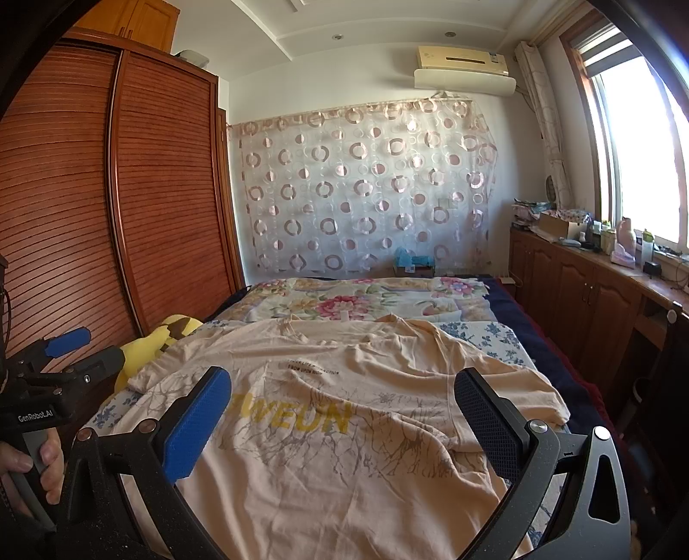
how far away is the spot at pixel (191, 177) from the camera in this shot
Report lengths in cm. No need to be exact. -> 105 centimetres.
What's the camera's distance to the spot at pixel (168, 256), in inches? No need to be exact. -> 37 inches.
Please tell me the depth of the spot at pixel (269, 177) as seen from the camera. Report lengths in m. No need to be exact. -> 2.08 metres.
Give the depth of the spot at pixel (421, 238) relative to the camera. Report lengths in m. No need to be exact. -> 2.08 metres.
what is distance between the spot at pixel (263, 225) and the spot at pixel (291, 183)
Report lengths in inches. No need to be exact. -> 18 inches.
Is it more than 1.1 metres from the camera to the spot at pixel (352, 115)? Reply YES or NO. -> YES.
